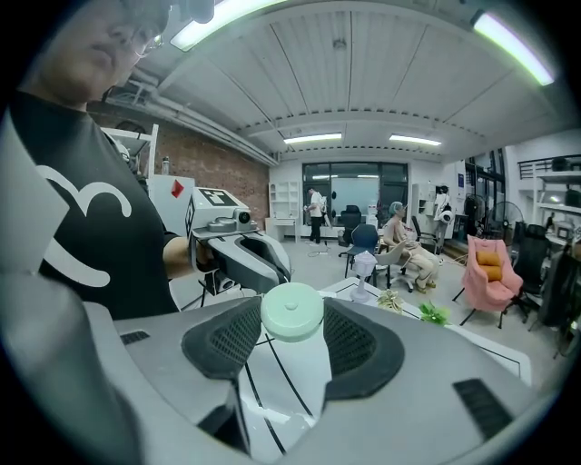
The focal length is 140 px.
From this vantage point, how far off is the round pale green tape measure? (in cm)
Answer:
9
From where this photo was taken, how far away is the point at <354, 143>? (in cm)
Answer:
345
